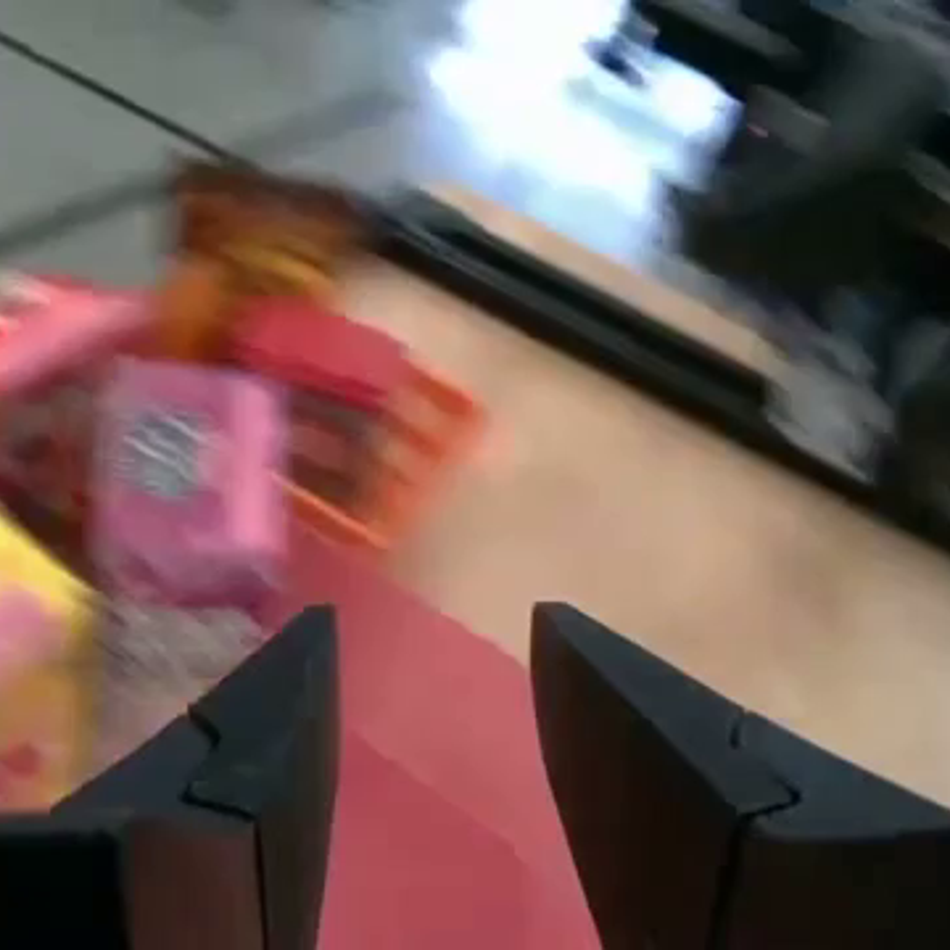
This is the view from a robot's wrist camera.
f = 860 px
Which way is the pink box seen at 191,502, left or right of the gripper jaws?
left
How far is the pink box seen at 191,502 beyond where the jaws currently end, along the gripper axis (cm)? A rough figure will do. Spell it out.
eight centimetres
